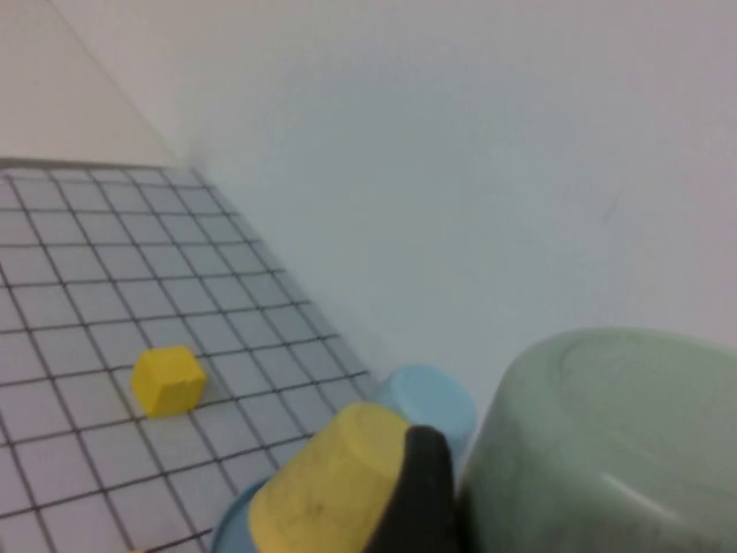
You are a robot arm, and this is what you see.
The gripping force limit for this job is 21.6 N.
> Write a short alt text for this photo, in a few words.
Colourful objects on a white gridded surface
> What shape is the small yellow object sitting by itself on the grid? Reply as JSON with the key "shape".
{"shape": "cube"}
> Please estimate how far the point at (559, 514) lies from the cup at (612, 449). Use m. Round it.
0.01 meters
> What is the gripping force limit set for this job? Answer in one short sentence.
The gripping force limit is 21.6 N.
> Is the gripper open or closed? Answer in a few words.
Can't tell from this view
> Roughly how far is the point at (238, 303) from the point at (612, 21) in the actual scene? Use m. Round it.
0.37 meters
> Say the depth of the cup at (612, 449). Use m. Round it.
0.09 meters
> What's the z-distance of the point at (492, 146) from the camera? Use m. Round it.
0.50 meters
